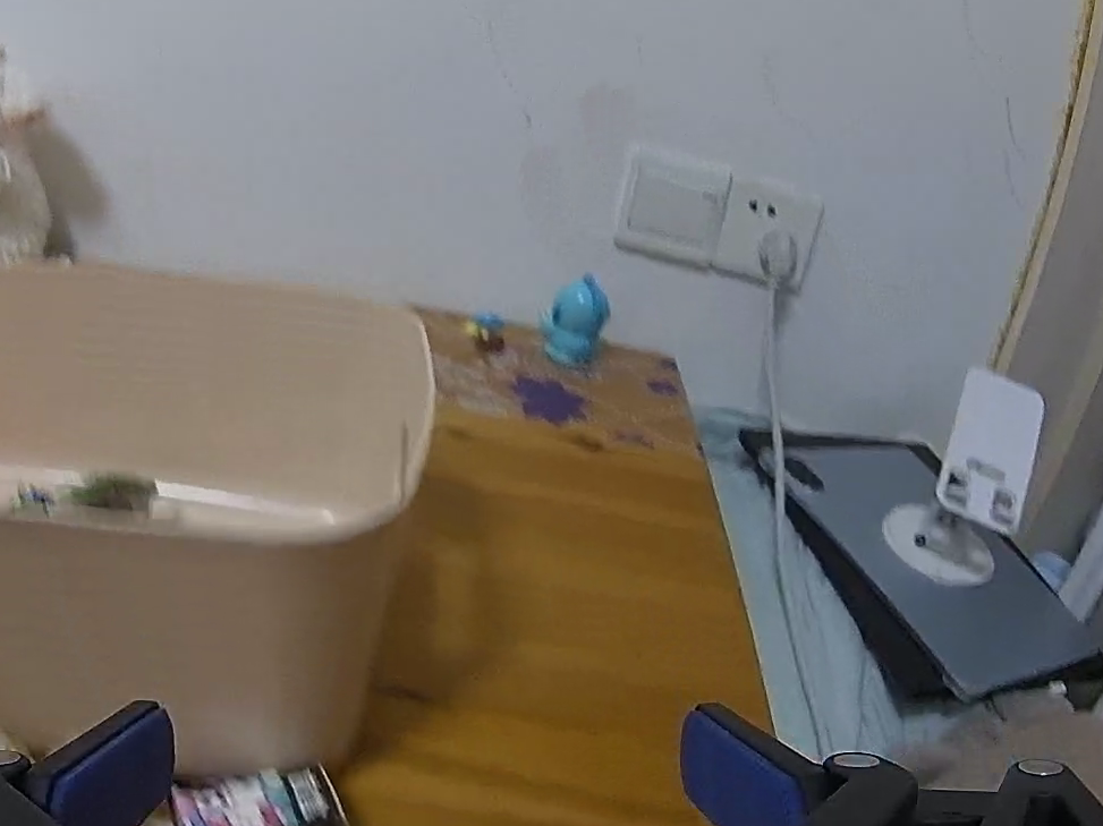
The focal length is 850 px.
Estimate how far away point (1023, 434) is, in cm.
49.8
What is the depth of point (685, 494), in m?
0.514
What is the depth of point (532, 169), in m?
0.664
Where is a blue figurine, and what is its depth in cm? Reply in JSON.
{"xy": [573, 322], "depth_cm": 64.5}
